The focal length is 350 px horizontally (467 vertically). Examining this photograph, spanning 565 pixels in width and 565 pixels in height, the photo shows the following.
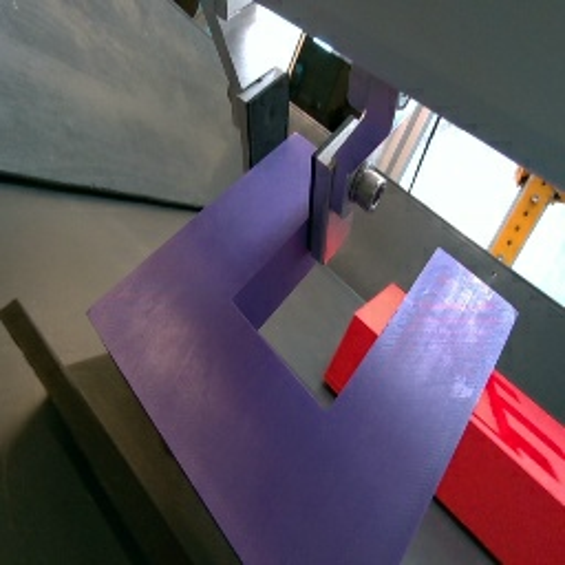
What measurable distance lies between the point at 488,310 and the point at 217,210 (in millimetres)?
143

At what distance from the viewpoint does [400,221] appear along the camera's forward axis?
0.55m

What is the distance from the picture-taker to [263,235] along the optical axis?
0.595 ft

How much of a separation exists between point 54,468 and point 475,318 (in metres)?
0.18

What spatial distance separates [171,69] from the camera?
0.41 meters

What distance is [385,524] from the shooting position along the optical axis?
0.12 metres

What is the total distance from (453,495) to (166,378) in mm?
216

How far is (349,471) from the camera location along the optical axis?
0.422 ft

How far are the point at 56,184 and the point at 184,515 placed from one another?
23.0 centimetres

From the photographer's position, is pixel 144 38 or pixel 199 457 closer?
pixel 199 457

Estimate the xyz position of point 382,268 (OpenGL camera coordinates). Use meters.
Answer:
(0.171, 0.017, -0.553)

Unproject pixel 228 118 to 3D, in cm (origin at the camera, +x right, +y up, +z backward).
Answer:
(-7.2, 18.6, -52.0)

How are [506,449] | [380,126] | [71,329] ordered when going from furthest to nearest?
[506,449]
[71,329]
[380,126]

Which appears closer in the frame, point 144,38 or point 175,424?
point 175,424

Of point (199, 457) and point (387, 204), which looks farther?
point (387, 204)

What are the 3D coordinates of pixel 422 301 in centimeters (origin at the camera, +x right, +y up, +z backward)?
(7.1, -0.7, -16.6)

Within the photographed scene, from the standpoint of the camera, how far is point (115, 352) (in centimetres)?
15.2

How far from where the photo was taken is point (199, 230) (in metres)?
0.18

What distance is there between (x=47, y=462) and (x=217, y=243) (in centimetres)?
10.0

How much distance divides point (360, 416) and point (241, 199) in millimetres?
107

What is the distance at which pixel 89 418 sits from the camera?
0.10 m

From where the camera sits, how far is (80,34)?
12.06 inches

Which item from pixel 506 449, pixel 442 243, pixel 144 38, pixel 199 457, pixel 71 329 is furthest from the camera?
pixel 442 243
